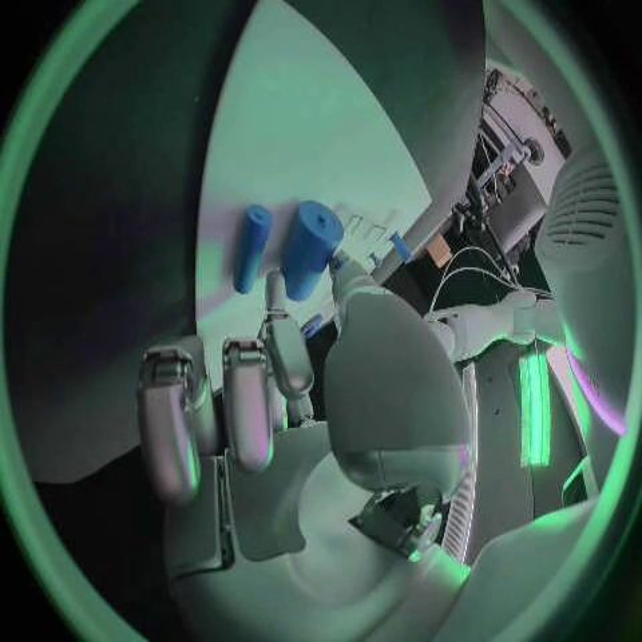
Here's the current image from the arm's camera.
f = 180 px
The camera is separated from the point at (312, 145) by 8.1 cm.
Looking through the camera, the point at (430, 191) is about 25.7 cm away.
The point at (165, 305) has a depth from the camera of 9.6 cm.
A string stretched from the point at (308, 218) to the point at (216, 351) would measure 16.1 cm.
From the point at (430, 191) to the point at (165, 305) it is 38.8 cm.
